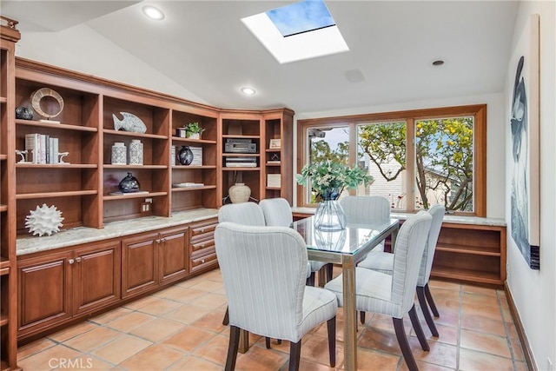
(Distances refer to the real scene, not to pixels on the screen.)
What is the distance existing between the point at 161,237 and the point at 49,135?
140cm

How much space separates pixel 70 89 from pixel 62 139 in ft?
1.62

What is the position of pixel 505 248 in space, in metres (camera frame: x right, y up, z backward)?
(2.37, -0.66, -3.43)

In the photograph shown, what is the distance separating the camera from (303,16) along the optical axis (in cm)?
336

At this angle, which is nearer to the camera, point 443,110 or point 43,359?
point 43,359

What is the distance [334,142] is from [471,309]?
8.87ft

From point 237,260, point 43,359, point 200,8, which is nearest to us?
point 237,260

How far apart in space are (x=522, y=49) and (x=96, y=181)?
3621 mm

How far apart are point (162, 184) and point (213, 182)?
874 mm

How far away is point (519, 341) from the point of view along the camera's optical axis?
94.6 inches

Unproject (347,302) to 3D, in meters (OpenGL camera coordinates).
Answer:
(0.41, -0.70, -1.96)

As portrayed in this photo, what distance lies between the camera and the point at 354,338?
1.92 metres

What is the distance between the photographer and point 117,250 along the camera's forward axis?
300 centimetres

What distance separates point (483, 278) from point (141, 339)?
3.50 m

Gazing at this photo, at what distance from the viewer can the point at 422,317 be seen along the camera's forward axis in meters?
2.90

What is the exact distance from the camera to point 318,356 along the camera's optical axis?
89.0 inches

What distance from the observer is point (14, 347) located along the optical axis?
207 cm

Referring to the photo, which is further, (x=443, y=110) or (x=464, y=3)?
(x=443, y=110)

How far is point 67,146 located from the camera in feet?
10.4

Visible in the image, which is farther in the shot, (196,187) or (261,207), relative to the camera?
(196,187)

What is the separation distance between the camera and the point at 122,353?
91.1 inches

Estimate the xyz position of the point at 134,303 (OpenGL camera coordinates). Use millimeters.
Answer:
(-1399, -1150, -3197)

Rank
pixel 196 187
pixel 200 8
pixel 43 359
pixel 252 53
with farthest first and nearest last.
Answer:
1. pixel 196 187
2. pixel 252 53
3. pixel 200 8
4. pixel 43 359
